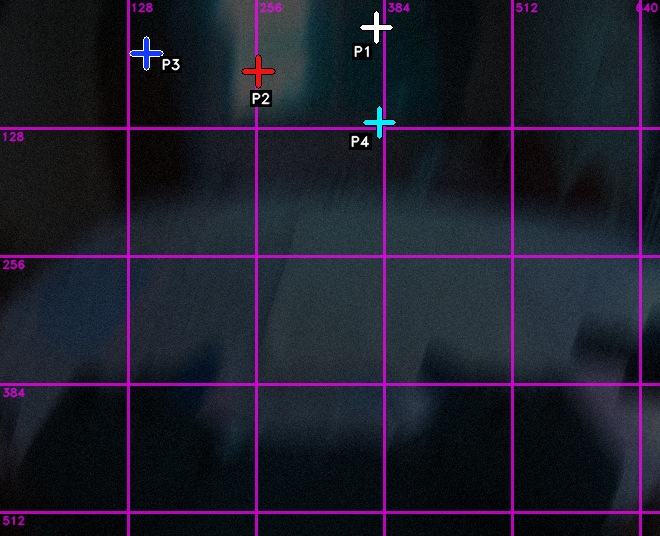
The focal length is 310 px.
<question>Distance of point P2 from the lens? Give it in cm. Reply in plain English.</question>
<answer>193 cm.</answer>
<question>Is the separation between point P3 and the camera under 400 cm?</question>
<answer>yes</answer>
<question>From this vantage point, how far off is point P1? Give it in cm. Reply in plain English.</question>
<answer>I'd say 168 cm.</answer>
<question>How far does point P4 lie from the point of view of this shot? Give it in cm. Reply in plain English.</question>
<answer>Point P4 sits about 199 cm away.</answer>
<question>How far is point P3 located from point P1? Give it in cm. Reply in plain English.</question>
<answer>roughly 177 cm</answer>
